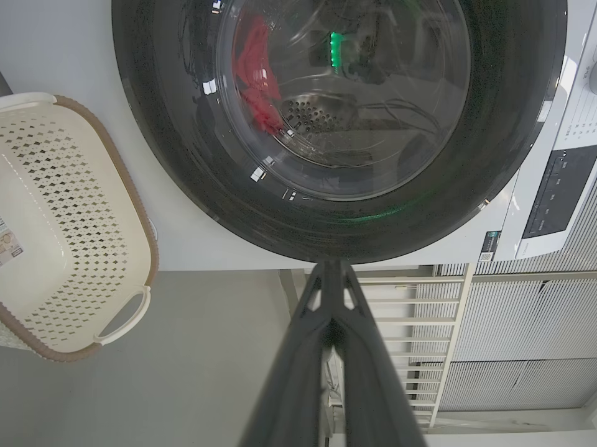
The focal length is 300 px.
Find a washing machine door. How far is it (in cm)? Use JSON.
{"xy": [161, 124], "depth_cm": 36.1}
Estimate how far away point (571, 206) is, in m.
0.47
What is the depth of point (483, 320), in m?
2.16
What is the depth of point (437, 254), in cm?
52.1
